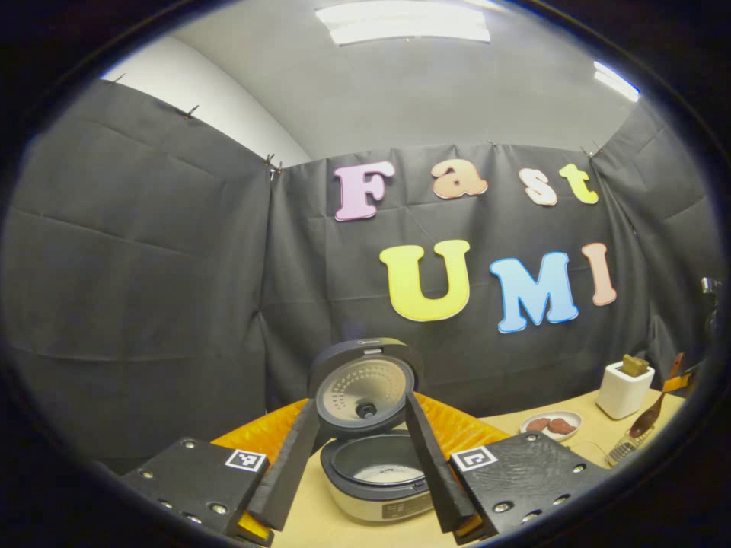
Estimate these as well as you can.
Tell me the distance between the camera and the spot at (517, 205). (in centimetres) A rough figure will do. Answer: 84
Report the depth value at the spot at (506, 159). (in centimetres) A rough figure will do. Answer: 91
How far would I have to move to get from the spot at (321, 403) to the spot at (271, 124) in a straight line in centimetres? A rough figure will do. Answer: 245
